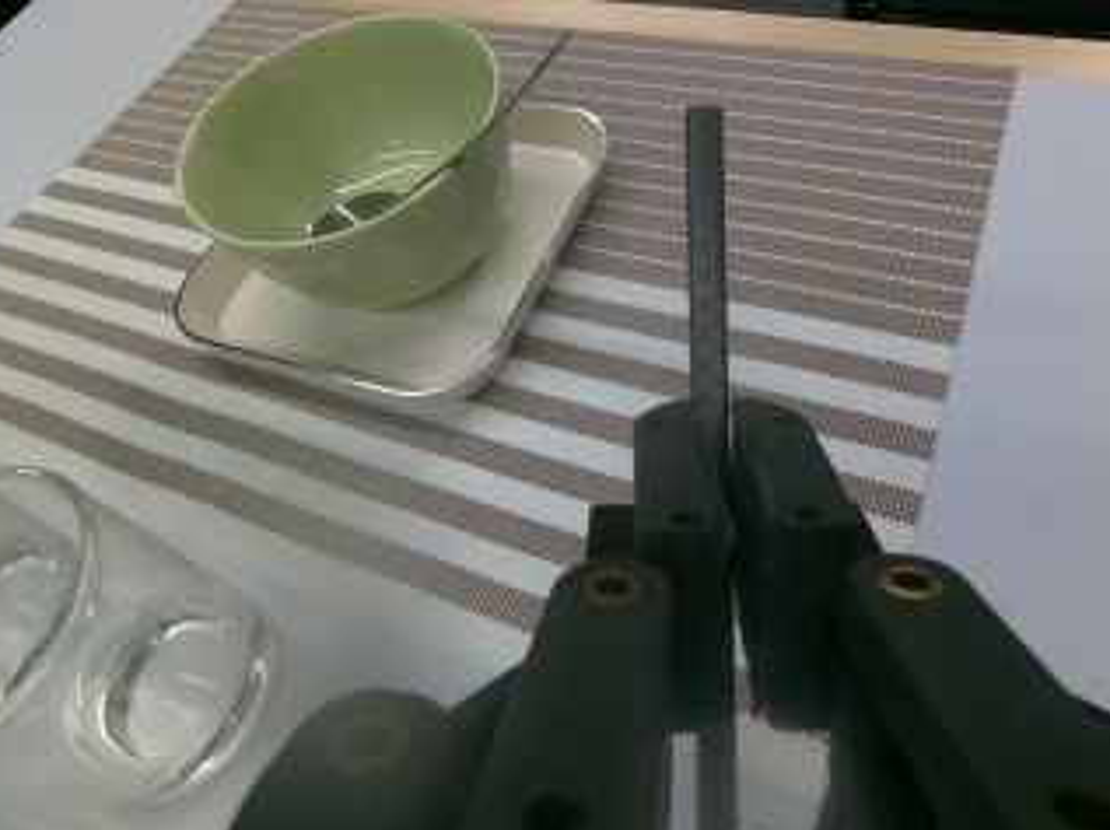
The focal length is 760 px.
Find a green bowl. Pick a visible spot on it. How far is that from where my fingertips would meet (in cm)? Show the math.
Where the fingertips would meet: at (706, 461), depth ≈ 11.2 cm
Green bowl: at (344, 113), depth ≈ 31.4 cm
Ahead = object depth - fingertip depth = 31.4 - 11.2 = 20.2 cm
Right of the fingertips ≈ -13.4 cm
Down from the fingertips ≈ -13.2 cm
Straight-line distance = √(ahead² + right² + down²) = √(20.2² + (-13.4)² + (-13.2)²) = 27.6 cm
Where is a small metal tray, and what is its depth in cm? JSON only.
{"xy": [421, 351], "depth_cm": 29.1}
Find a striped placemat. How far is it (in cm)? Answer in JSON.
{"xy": [404, 509], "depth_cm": 26.0}
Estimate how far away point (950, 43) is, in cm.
33.7
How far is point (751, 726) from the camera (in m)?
0.206
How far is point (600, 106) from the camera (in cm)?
35.4
